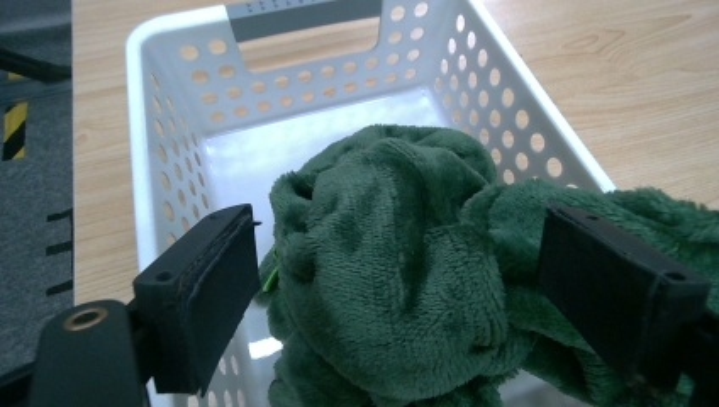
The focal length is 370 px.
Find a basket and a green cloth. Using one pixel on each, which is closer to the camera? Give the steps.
Basket: pixel (233, 121), depth ≈ 22.6 cm
Green cloth: pixel (412, 317), depth ≈ 9.7 cm
Compare the depths: 9.7 < 22.6
Closer to the camera: green cloth
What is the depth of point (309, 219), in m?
0.122
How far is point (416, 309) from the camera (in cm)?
9.8
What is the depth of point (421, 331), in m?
0.096
